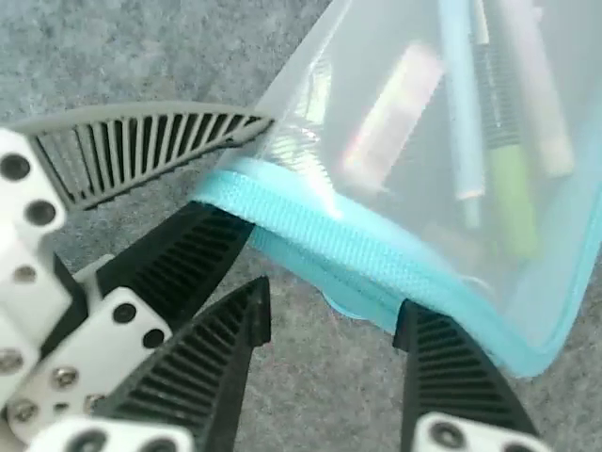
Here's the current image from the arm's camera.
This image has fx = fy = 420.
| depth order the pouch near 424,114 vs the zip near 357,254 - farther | the pouch |
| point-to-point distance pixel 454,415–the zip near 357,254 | 0.055 m |
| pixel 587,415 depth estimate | 0.270 m |
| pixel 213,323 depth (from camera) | 0.107 m |
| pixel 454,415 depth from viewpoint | 0.082 m |
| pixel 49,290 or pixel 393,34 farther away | pixel 393,34 |
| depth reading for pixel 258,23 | 0.210 m |
